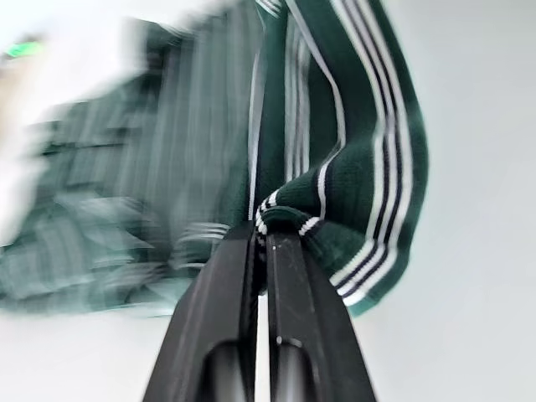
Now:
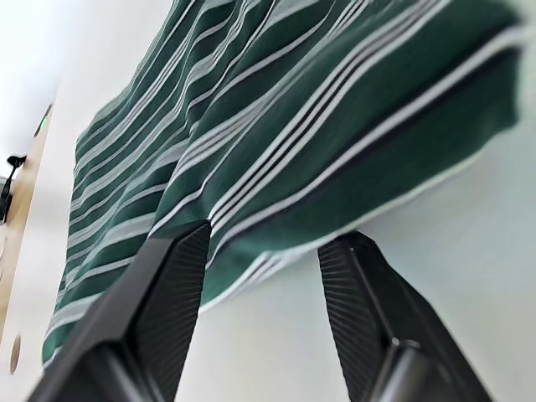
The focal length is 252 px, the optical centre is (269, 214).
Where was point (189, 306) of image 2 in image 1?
on the gripper
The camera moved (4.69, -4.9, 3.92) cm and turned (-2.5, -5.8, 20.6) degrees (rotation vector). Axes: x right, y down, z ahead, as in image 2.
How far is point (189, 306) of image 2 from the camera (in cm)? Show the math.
In image 1: it moves with the camera, so can't triangulate
Depth by eye ≈ 7.4 cm
